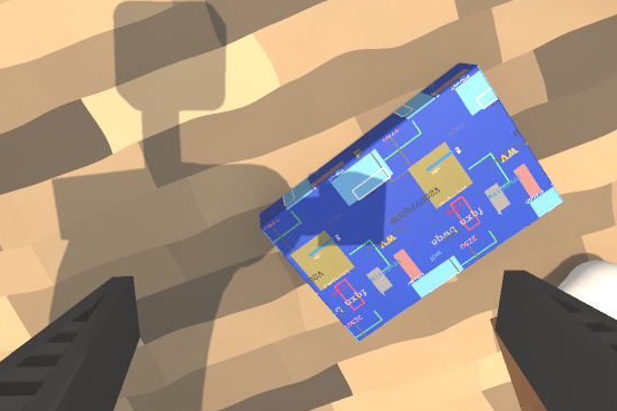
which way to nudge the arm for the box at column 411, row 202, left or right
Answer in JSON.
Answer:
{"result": "right"}
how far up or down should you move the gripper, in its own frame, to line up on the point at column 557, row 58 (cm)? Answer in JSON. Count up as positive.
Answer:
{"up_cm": 4.2}
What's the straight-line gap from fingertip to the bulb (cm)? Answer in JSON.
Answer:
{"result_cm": 20.2}
